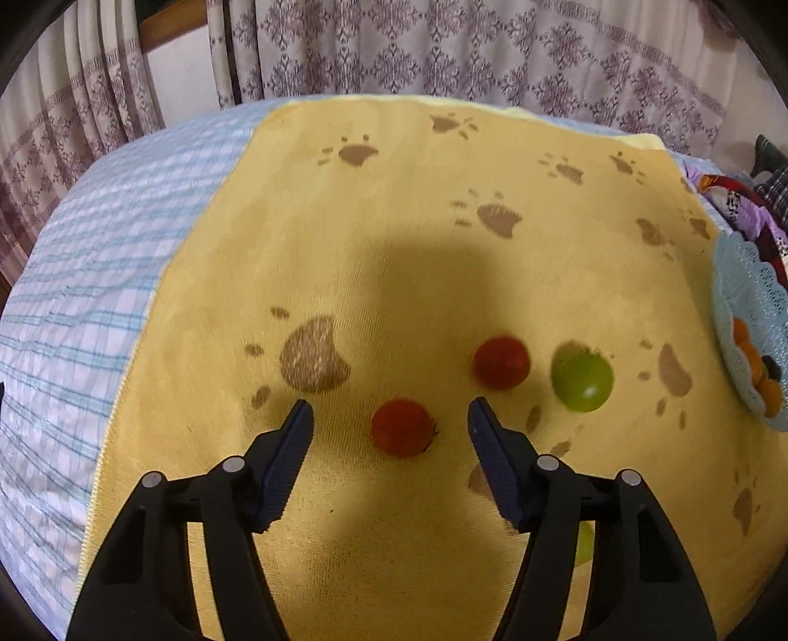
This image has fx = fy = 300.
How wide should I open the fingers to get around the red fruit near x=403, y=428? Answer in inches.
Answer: Just about 1.1 inches.
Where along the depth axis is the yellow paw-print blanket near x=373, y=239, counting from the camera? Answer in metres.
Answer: Estimated at 0.197 metres.
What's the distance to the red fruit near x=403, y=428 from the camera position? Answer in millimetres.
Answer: About 121 millimetres.
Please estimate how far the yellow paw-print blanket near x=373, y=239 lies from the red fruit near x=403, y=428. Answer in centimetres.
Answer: About 12.7 centimetres, straight-line.
